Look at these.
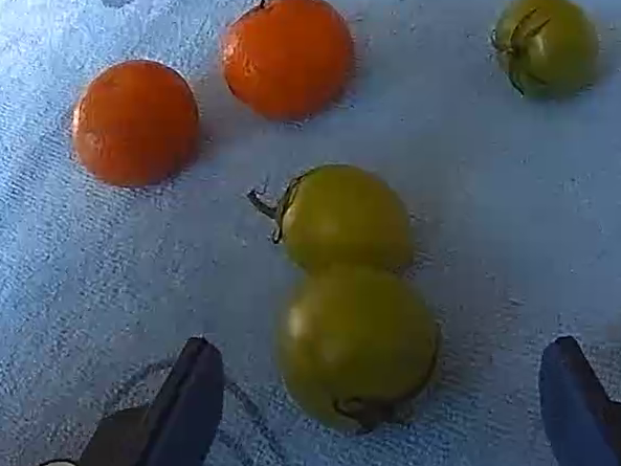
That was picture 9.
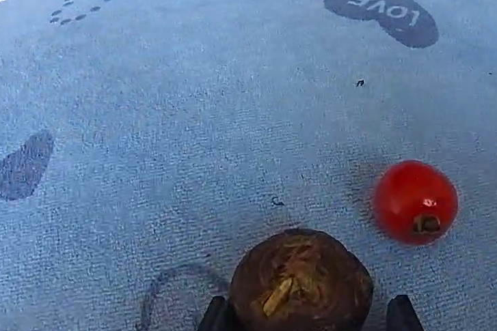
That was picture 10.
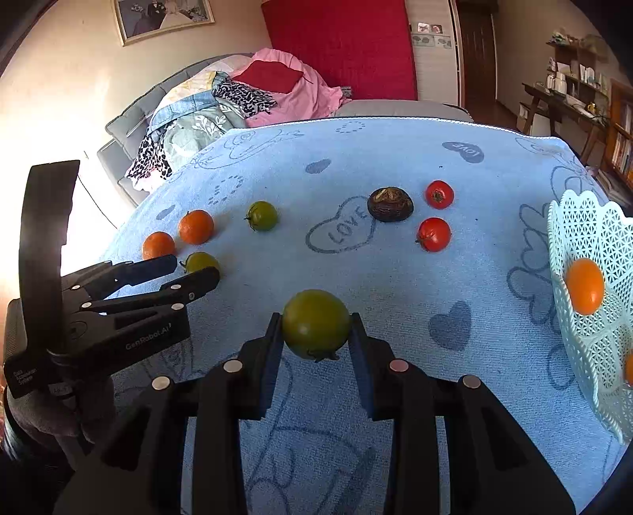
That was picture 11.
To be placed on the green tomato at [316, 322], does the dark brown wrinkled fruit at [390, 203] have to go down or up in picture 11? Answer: down
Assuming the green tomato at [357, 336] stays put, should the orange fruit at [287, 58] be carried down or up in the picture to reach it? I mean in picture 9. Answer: down
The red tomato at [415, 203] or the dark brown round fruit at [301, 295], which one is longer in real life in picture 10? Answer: dark brown round fruit
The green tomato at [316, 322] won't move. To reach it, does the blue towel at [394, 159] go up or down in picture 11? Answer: down
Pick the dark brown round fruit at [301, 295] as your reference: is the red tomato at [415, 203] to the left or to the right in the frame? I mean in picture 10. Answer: right
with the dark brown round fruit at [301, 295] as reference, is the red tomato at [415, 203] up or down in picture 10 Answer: up
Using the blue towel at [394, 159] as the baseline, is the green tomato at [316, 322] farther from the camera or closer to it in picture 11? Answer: closer
